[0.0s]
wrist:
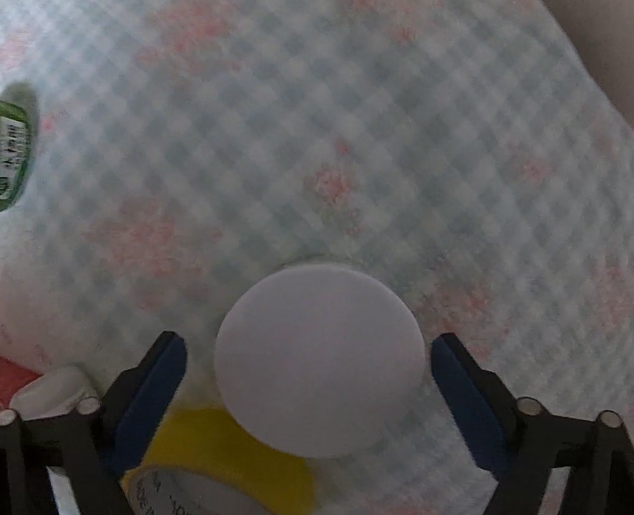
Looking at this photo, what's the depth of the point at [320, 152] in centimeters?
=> approximately 12.8 centimetres
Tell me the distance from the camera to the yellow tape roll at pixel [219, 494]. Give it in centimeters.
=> approximately 14.7 centimetres
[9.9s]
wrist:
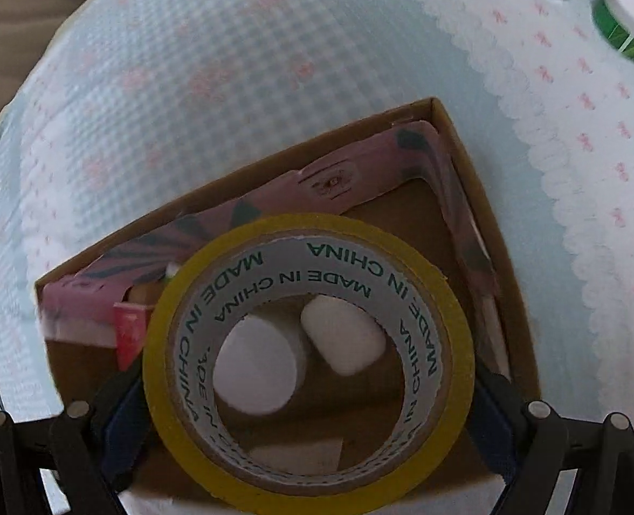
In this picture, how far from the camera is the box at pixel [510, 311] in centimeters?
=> approximately 11.3 centimetres
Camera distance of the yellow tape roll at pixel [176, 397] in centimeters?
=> approximately 8.0 centimetres
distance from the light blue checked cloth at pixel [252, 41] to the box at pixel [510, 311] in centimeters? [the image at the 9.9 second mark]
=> approximately 28.4 centimetres
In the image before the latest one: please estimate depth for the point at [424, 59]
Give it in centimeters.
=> approximately 12.4 centimetres
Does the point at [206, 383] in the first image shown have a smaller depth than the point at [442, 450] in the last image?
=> nope
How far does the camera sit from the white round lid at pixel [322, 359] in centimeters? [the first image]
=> approximately 10.2 centimetres
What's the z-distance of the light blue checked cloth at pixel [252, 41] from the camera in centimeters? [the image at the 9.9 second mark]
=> approximately 24.6 centimetres
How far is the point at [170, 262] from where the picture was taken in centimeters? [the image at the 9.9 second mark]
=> approximately 22.0 centimetres
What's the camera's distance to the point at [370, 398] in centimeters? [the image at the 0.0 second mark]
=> approximately 10.4 centimetres
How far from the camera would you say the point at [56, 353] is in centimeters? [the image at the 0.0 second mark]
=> approximately 13.7 centimetres
